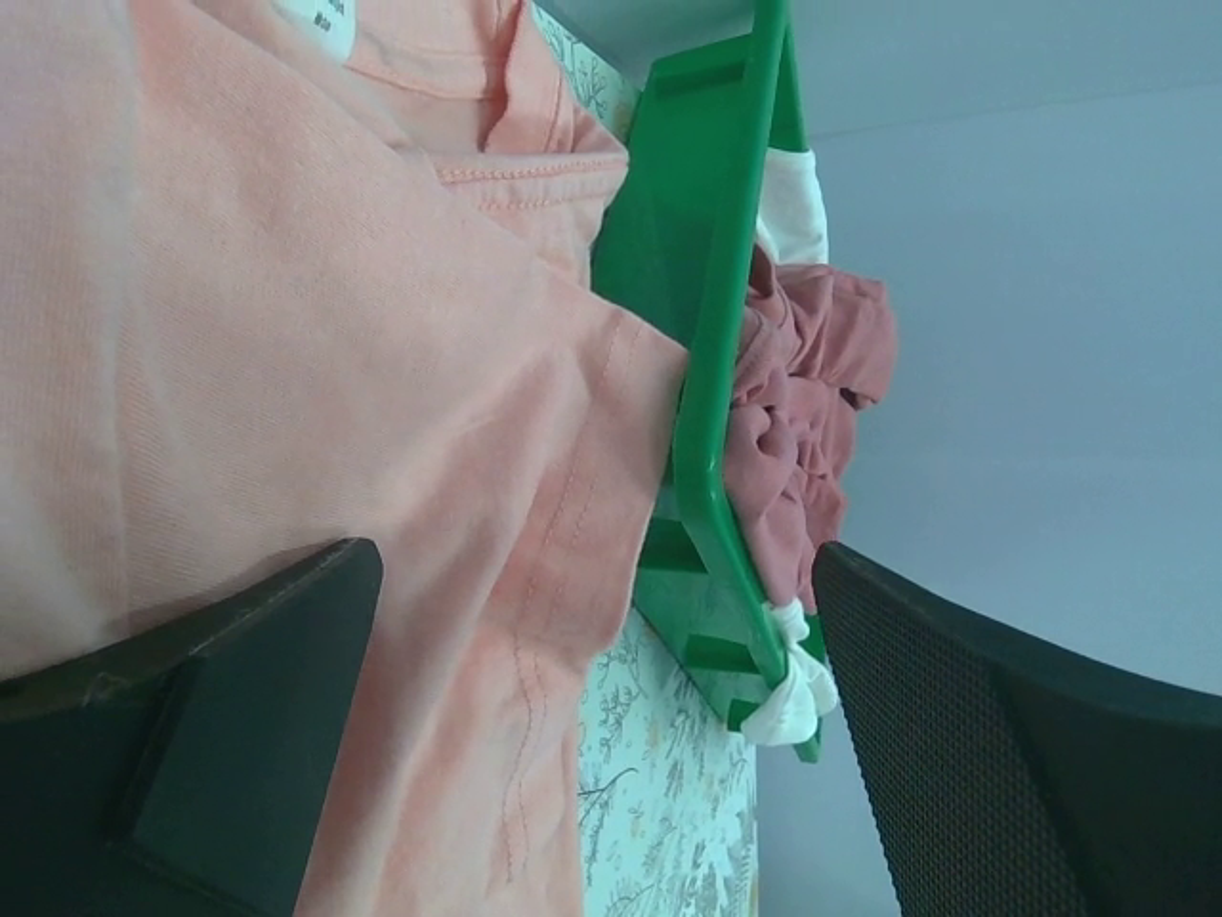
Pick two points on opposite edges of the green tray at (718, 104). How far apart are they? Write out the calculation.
Actual size ≈ 27.8 cm
Opposite edges: (682, 663), (706, 47)
Apparent size = sqrt((706 - 682)^2 + (663 - 47)^2) = 616 px
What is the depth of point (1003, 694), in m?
0.080
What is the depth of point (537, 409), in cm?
19.5
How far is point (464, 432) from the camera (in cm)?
17.6
